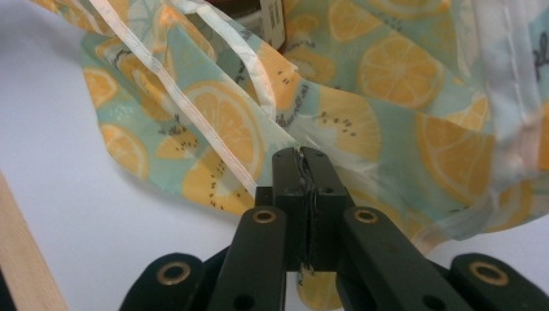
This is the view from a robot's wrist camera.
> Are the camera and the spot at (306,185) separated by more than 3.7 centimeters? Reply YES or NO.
YES
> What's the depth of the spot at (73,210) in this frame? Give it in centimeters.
16.9 centimeters
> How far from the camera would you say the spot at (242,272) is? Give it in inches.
2.1 inches
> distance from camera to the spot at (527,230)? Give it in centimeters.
13.9 centimeters
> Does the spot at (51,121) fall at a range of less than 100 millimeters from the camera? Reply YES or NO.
NO
